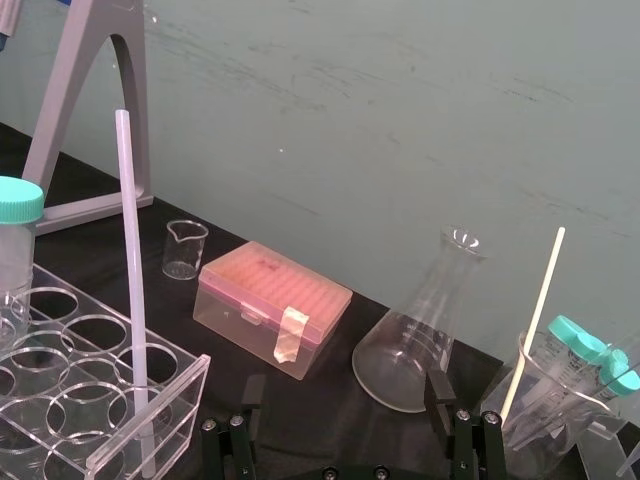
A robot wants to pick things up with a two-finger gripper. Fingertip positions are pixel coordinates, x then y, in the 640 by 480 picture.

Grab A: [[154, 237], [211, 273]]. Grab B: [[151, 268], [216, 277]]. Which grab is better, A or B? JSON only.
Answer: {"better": "A", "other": "slips"}

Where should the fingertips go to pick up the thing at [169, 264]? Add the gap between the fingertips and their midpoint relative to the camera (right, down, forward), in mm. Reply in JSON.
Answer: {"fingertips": [[152, 249], [213, 259]], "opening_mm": 60, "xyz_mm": [-142, 8, 399]}

